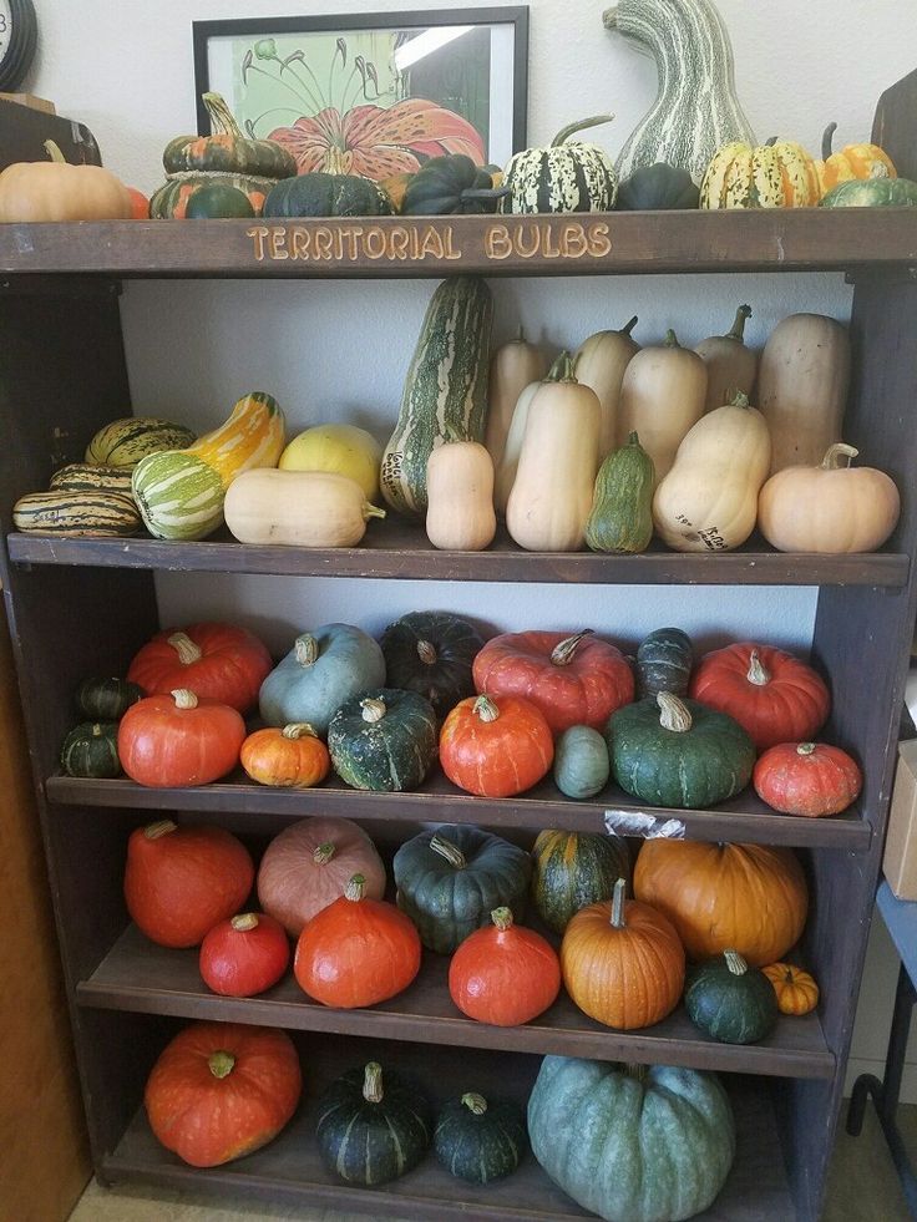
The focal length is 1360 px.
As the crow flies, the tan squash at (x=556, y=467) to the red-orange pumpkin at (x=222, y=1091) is 1.15 m.
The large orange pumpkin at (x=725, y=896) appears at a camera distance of 2.12 m.
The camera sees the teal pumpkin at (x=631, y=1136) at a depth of 2.05 m.
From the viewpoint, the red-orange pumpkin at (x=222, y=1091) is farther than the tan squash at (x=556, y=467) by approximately 0.35 m.
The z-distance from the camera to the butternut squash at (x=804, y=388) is 1.93 m.
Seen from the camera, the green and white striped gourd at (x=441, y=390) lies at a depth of 1.98 m.
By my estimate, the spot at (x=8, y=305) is 1.93 m from the camera.
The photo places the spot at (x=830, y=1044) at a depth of 2.01 m.
